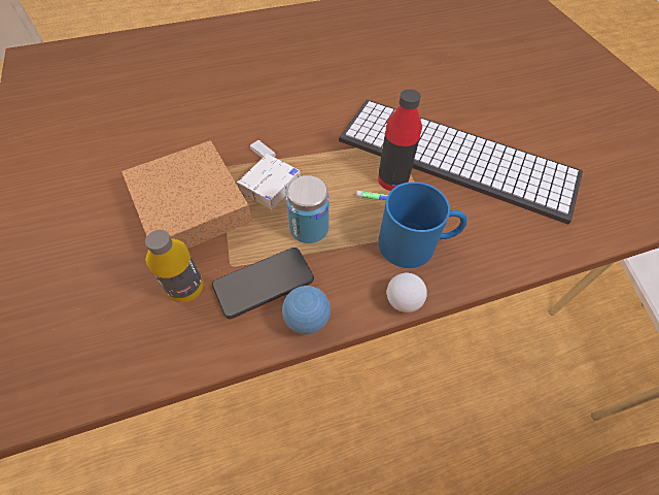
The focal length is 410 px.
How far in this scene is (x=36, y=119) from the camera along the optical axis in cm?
82.8

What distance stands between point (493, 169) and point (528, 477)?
1059mm

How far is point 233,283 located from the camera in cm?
62.0

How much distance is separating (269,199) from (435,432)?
3.449 feet

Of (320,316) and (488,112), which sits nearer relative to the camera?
(320,316)

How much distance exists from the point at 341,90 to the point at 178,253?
1.781 feet

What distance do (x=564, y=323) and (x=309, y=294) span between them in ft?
4.565

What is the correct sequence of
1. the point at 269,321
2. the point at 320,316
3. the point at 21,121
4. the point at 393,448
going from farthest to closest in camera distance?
the point at 393,448 > the point at 21,121 > the point at 269,321 > the point at 320,316

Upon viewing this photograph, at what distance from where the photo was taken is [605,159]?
78.9 cm

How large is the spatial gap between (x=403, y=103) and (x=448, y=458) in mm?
1158

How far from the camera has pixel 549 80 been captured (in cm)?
92.2

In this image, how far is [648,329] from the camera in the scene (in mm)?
1558

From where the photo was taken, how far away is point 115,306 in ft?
1.989

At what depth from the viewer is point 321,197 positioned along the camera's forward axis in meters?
0.597

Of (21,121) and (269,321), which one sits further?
(21,121)

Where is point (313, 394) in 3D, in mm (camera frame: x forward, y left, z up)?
(1410, 55, -502)

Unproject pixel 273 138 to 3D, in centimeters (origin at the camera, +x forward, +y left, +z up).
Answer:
(80.7, 11.0, 21.3)

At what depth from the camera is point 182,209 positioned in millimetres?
648

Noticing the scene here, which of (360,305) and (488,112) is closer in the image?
(360,305)

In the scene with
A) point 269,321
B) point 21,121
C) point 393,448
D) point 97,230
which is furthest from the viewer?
point 393,448

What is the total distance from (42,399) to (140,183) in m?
0.340

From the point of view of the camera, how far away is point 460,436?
4.406 ft

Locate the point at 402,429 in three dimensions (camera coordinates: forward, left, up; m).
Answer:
(1.353, -0.238, -0.596)
